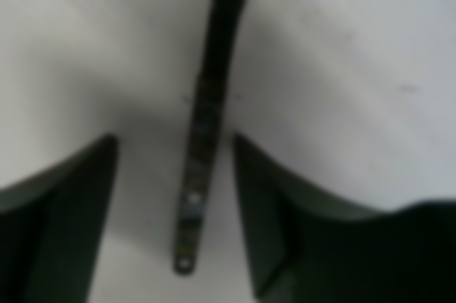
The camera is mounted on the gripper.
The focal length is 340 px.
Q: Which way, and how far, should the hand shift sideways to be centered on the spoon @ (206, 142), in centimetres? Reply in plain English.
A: Close to 1.4 cm right.
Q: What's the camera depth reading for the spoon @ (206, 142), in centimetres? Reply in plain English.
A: Maybe 14.1 cm.
